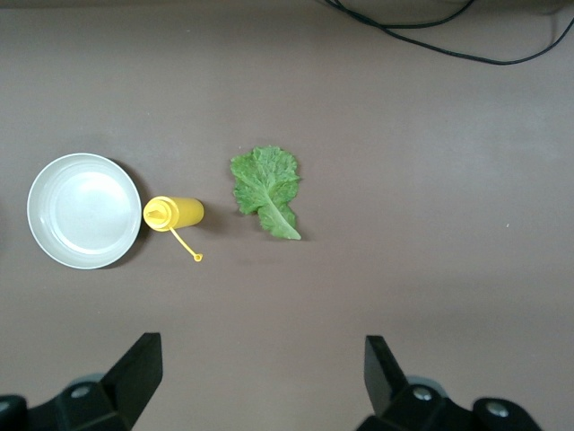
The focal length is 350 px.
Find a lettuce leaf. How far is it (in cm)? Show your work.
Position in the image: (265, 175)
Edge pixels: (265, 147), (266, 229)
Span in pixels = √((266 − 265)² + (229 − 147)²) = 82 px
Real span ≈ 13.8 cm
Depth = focal length × real span / span in pixels = 350 × 13.8 / 82 = 58.9 cm
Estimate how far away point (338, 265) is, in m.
0.605
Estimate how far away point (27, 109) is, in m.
0.606
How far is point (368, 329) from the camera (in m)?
0.610
